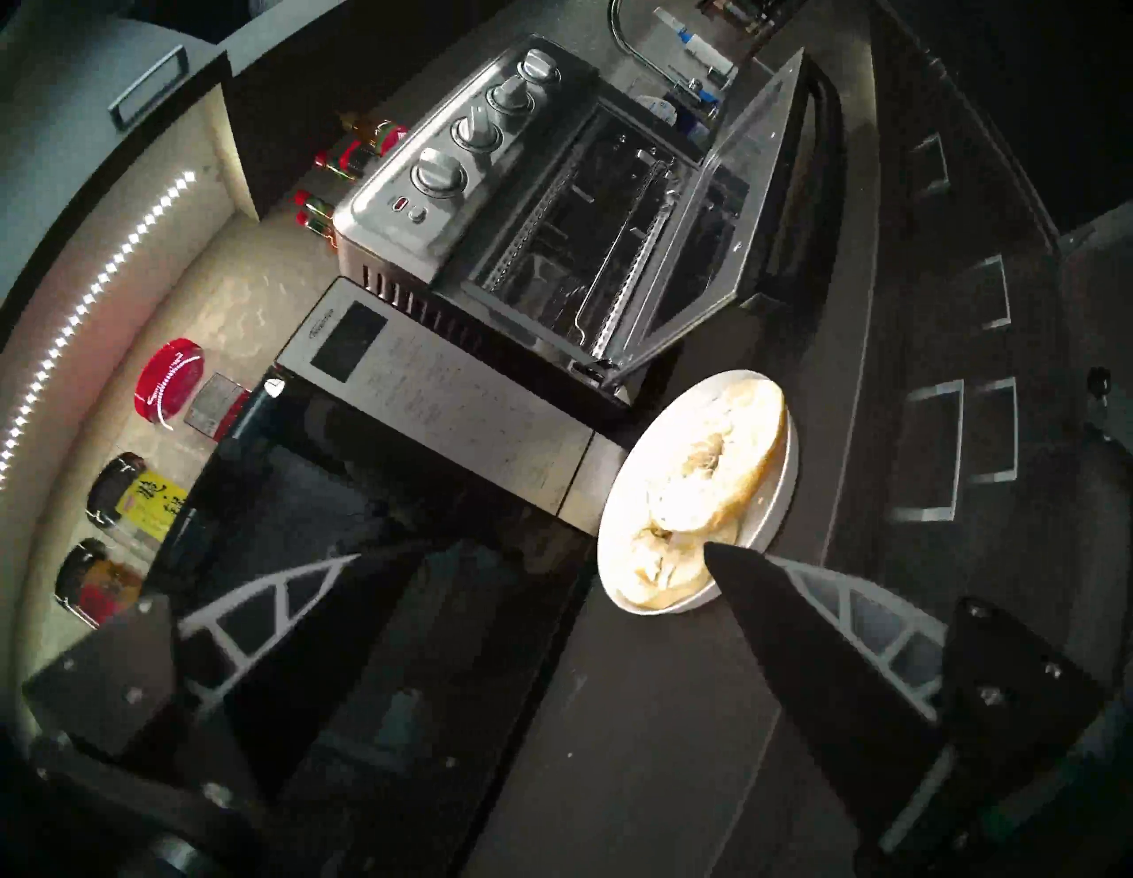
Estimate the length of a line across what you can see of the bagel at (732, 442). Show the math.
True size ≈ 10.5 cm
Edge pixels: (672, 532), (773, 382)
Apparent size = √((773 - 672)² + (532 - 382)²) = 181 px
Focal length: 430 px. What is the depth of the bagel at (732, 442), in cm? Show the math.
Depth = focal length × true size / apparent size = 430 × 10.5 / 181 = 24.9 cm
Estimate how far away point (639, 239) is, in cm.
53.5
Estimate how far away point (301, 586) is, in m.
0.077
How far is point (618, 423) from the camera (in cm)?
48.0
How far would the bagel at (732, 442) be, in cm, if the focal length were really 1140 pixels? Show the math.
Depth = focal length × true size / apparent size = 1140 × 10.5 / 181 = 66.1 cm
